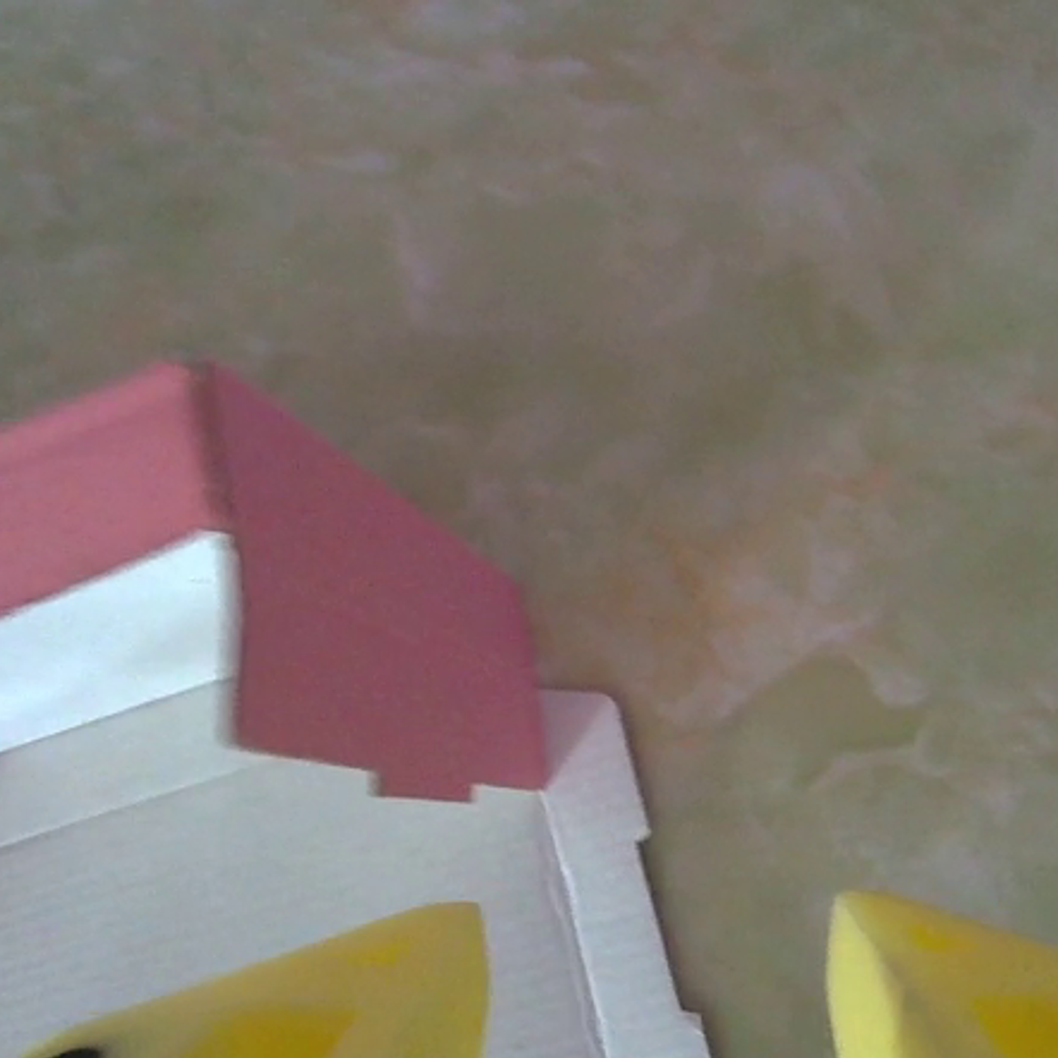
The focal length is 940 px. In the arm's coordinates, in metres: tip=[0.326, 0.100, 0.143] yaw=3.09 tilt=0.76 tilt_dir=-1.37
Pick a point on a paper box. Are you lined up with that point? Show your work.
Paper box: pixel (159, 910)
Where the gripper would land if lowered straight down: (789, 896)
Offset right in the image ≈ -0.167 m
Offset up in the image ≈ -0.002 m
Image right, in the arm's axes = (cos(yaw), sin(yaw)) = (cos(3.09), sin(3.09)) = (-0.999, 0.052)
Image up, in the arm's axes = (-sin(yaw), cos(yaw)) = (-0.052, -0.999)
Move = offset right × image right + offset up × image up = -0.167 × (-0.999, 0.052) + (-0.002) × (-0.052, -0.999) = (0.167, -0.007) m
Target = tip + move = (0.326, 0.100) + (0.167, -0.007) = (0.493, 0.093) m
Length of the move = √(0.167² + (-0.007)²) = 0.167 m
Lined up (within 0.02 m)? 0.167 ≥ 0.02, so no
